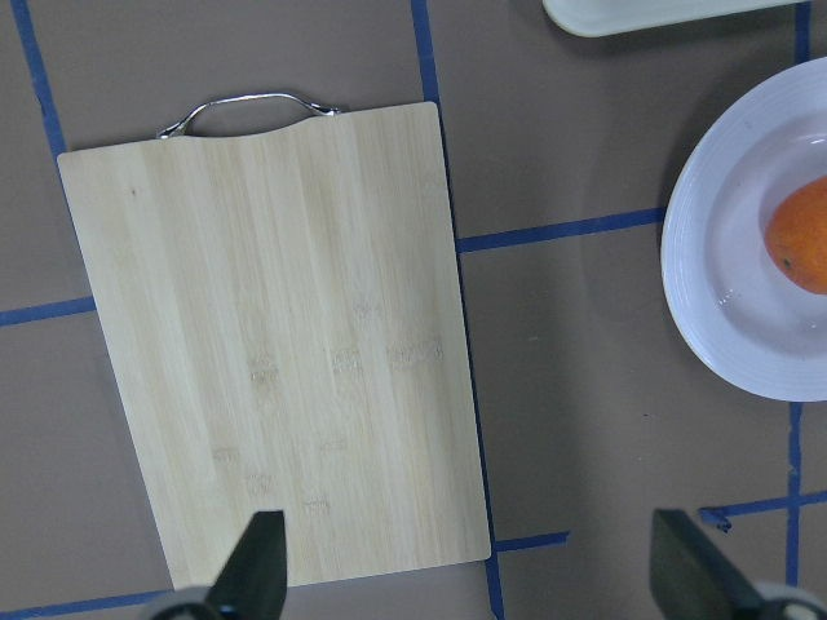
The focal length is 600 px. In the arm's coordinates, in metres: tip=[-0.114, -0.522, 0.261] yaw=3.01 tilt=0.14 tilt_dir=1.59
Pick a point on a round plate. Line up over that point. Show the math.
Round plate: pixel (756, 328)
Going straight down, the gripper lands at: (426, 305)
Gap right in the picture ≈ 0.230 m
Gap up in the picture ≈ -0.020 m
Picture right, in the arm's axes = (cos(yaw), sin(yaw)) = (cos(3.01), sin(3.01)) = (-0.991, 0.131)
Picture up, in the arm's axes = (-sin(yaw), cos(yaw)) = (-0.131, -0.991)
Move = gap right * picture right + gap up * picture up = 0.230 * (-0.991, 0.131) + (-0.020) * (-0.131, -0.991) = (-0.225, 0.050) m
Goal = tip + move = (-0.114, -0.522) + (-0.225, 0.050) = (-0.339, -0.472) m
Distance to move = sqrt((-0.225)^2 + 0.050^2) = 0.230 m
Lined up to begin with (within 0.02 m)? 0.230 >= 0.02, so no
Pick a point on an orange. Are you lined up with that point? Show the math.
Orange: pixel (796, 231)
Going straight down, the gripper lands at: (426, 305)
Gap right in the picture ≈ 0.226 m
Gap up in the picture ≈ 0.051 m
Picture right, in the arm's axes = (cos(yaw), sin(yaw)) = (cos(3.01), sin(3.01)) = (-0.991, 0.131)
Picture up, in the arm's axes = (-sin(yaw), cos(yaw)) = (-0.131, -0.991)
Move = gap right * picture right + gap up * picture up = 0.226 * (-0.991, 0.131) + 0.051 * (-0.131, -0.991) = (-0.231, -0.021) m
Goal = tip + move = (-0.114, -0.522) + (-0.231, -0.021) = (-0.345, -0.543) m
Distance to move = sqrt((-0.231)^2 + (-0.021)^2) = 0.232 m
Lined up (within 0.02 m)? 0.232 >= 0.02, so no
